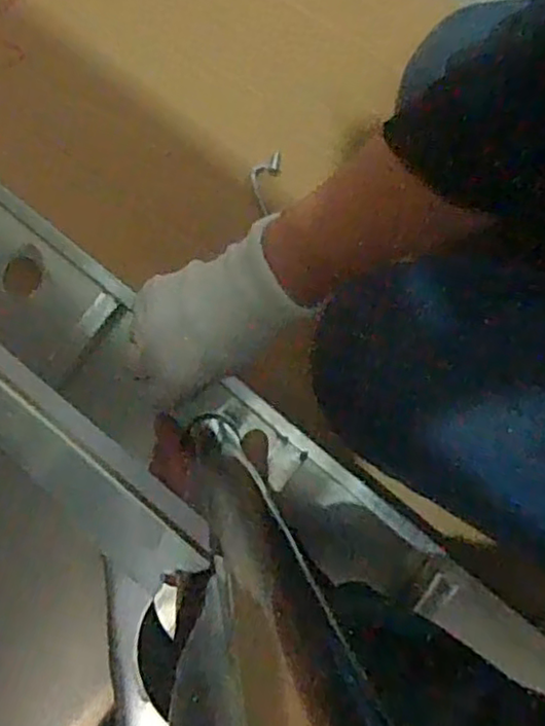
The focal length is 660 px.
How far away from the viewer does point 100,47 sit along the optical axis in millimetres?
514

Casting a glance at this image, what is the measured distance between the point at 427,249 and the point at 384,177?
47mm

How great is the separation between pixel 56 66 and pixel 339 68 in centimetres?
23.9

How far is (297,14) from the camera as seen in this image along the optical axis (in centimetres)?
53.5

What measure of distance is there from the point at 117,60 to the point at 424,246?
0.319 metres

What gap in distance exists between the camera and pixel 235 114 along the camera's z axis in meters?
0.529

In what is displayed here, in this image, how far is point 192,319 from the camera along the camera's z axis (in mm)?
388

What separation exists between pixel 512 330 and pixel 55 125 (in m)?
0.382

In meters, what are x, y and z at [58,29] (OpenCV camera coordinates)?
(-0.184, -0.289, 0.511)

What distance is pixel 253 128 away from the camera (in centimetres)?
53.0

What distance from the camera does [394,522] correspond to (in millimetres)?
496

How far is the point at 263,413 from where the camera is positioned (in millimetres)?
488

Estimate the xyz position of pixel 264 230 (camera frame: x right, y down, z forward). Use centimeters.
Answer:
(-0.7, -8.0, 37.8)

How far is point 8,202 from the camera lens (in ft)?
1.551

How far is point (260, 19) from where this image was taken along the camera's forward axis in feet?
1.742

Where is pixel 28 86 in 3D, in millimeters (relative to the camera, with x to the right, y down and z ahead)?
(-206, -236, 506)

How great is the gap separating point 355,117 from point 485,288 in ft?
0.769
